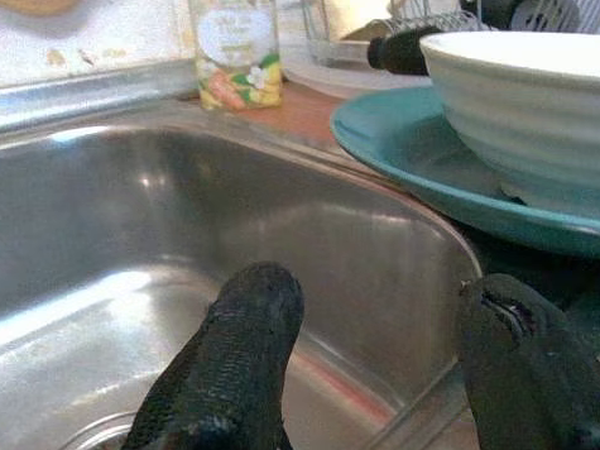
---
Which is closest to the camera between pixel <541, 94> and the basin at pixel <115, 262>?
pixel <541, 94>
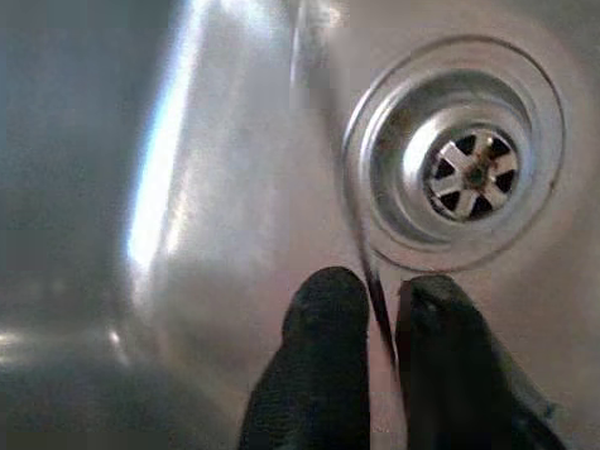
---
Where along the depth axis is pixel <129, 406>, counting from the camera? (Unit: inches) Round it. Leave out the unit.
10
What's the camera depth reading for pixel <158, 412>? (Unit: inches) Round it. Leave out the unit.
10
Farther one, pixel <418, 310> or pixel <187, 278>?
pixel <187, 278>
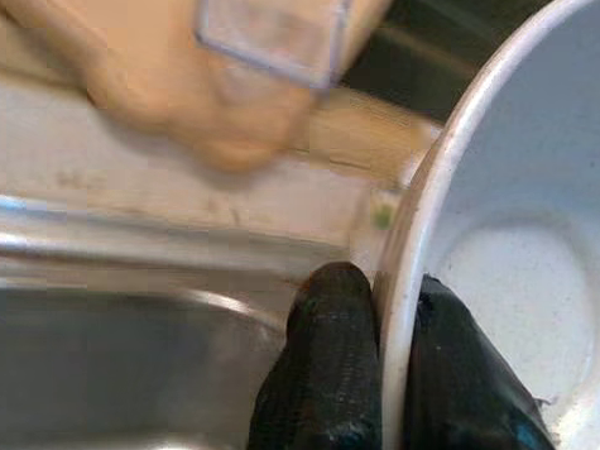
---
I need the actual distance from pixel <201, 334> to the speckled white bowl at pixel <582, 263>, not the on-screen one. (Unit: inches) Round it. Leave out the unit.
12
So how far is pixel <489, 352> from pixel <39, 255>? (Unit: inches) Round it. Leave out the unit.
14
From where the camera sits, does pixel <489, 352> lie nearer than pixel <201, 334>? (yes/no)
yes
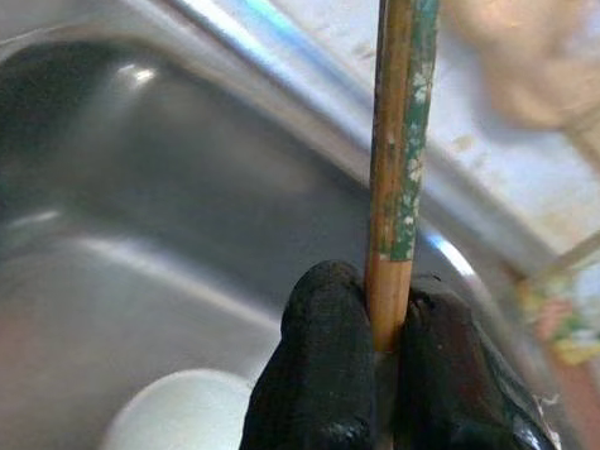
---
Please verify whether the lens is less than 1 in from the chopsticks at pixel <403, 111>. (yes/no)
no
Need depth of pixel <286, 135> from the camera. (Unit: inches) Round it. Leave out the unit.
12
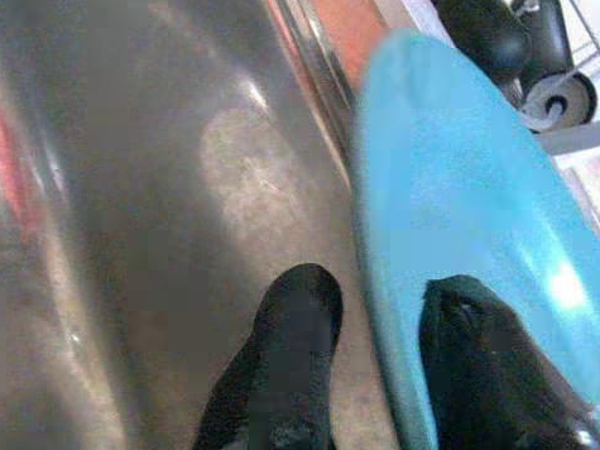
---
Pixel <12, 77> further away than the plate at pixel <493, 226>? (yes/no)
yes
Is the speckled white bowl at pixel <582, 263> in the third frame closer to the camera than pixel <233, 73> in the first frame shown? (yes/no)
yes
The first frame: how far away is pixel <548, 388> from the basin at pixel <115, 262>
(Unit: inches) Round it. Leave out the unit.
17
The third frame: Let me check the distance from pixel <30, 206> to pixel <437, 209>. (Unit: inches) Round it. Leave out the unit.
15
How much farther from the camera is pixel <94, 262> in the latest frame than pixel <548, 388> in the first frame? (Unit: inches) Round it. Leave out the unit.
7
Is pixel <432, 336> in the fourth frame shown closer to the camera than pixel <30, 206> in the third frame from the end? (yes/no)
yes
